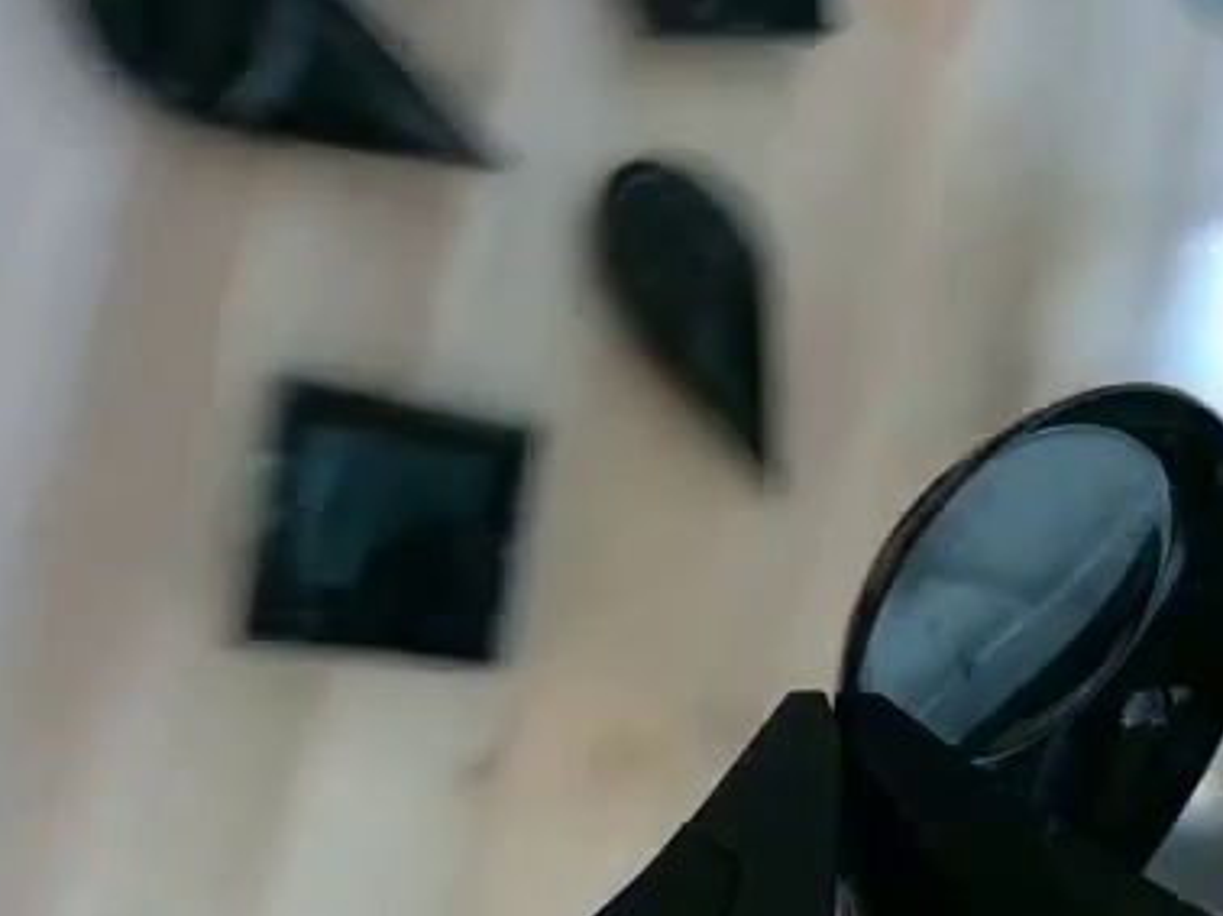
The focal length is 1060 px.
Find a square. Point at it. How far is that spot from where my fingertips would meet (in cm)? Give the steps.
Where the fingertips would meet: at (861, 754), depth ≈ 10.9 cm
Square: at (393, 477), depth ≈ 24.9 cm
Forward = object depth − fingertip depth = 24.9 − 10.9 = 14.0 cm
Right of the fingertips ≈ -9.7 cm
Down from the fingertips ≈ -4.1 cm
Distance = √(forward² + right² + down²) = √(14.0² + (-9.7)² + (-4.1)²) = 17.5 cm
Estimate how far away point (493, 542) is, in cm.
26.1
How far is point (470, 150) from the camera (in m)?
0.253
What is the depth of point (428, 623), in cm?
25.3
